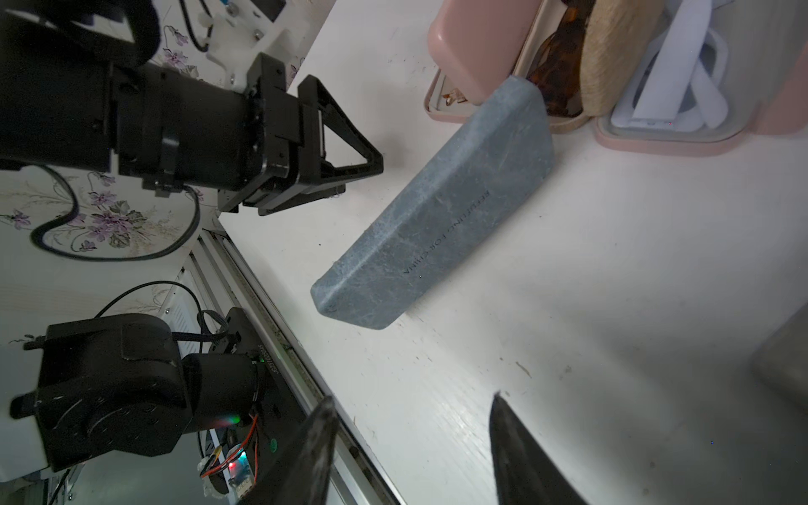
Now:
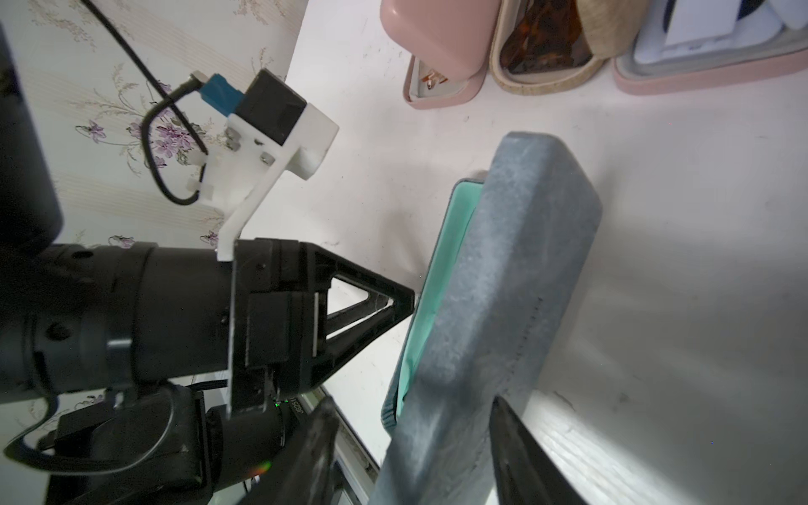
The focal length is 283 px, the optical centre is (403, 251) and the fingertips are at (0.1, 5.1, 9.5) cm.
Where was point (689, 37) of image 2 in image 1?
[648, 116]
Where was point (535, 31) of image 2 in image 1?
[544, 82]
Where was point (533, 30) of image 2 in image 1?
[542, 81]
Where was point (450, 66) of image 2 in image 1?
[472, 90]
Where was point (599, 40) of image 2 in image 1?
[590, 102]
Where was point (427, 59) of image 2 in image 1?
[456, 81]
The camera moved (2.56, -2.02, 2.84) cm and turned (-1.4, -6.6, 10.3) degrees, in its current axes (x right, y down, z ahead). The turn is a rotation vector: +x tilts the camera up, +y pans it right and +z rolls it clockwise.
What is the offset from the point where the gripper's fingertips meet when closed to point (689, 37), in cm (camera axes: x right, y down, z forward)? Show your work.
Same point in image 1: (648, 116)
Lens distortion: small
Corrected for the turn = (648, 116) rotated by (1.4, 6.6, -10.3) degrees = (682, 41)
Shift in x = 682 - 689 = -7 px, too small to triangulate
Depth ≈ 11.6 cm
Right of the camera ≈ 11.8 cm
Down from the camera ≈ -8.2 cm
Offset = (right, down, depth) - fingertips = (11.8, -8.2, 11.6) - (0.1, 5.1, 9.5) = (11.7, -13.3, 2.1) cm
Between the fingers? no
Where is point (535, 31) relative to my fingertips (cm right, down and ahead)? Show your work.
Same point in image 1: (544, 82)
Lens distortion: small, but non-square pixels can throw off triangulation
Depth ≈ 15.8 cm
Right of the camera ≈ 7.4 cm
Down from the camera ≈ -11.5 cm
Offset = (right, down, depth) - fingertips = (7.4, -11.5, 15.8) - (0.1, 5.1, 9.5) = (7.3, -16.6, 6.3) cm
Between the fingers? no
